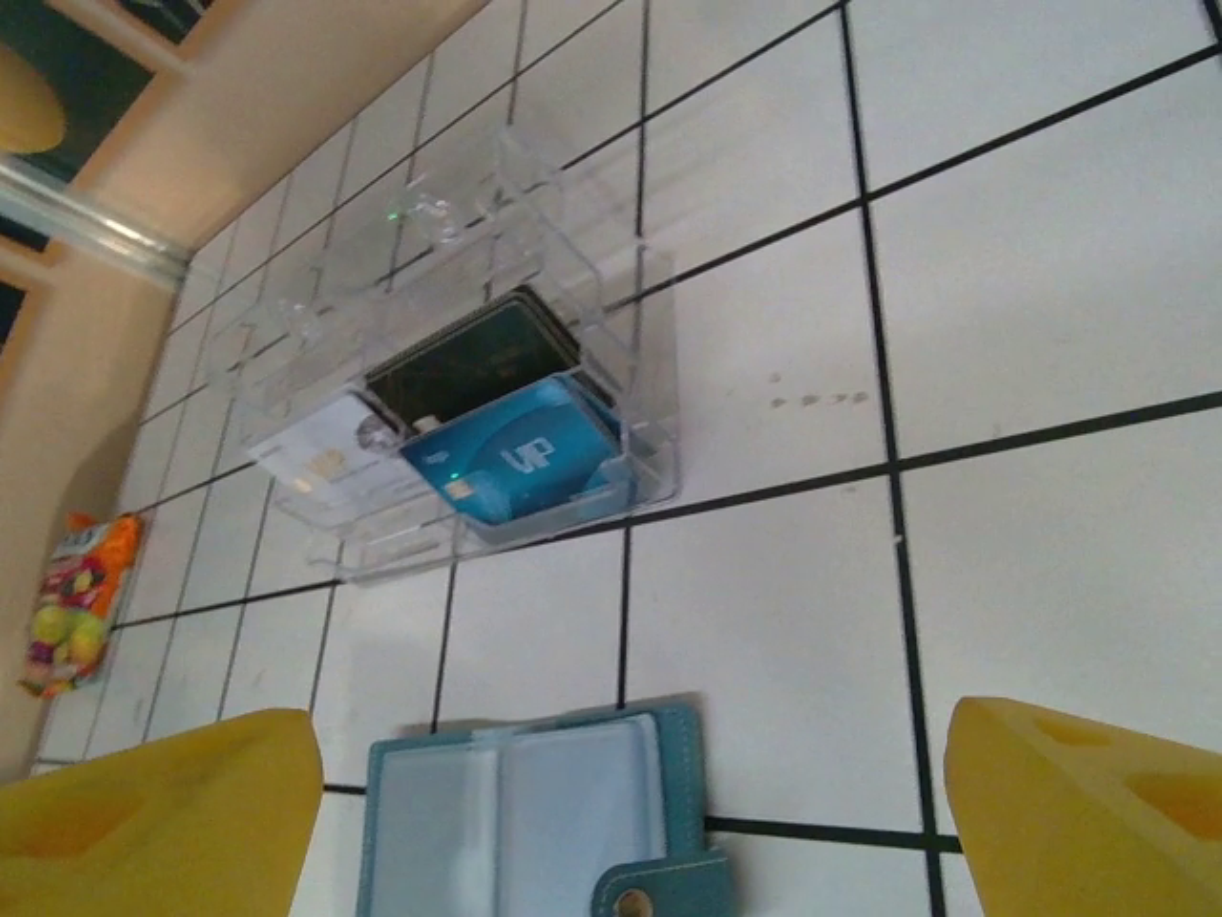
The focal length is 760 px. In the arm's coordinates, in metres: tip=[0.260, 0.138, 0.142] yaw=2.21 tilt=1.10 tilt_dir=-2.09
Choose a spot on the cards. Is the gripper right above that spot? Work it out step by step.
Cards: at (516, 465)
Where the gripper would land: (965, 801)
Error right in the picture ≈ -0.123 m
Error up in the picture ≈ 0.121 m
Picture right, in the arm's axes = (cos(yaw), sin(yaw)) = (cos(2.21), sin(2.21)) = (-0.597, 0.803)
Picture up, in the arm's axes = (-sin(yaw), cos(yaw)) = (-0.803, -0.597)
Move = error right · picture right + error up · picture up = -0.123 · (-0.597, 0.803) + 0.121 · (-0.803, -0.597) = (-0.024, -0.171) m
New position = tip + move = (0.260, 0.138) + (-0.024, -0.171) = (0.236, -0.033) m
Distance to move = √((-0.024)² + (-0.171)²) = 0.173 m
Lined up (within 0.02 m)? 0.173 ≥ 0.02, so no
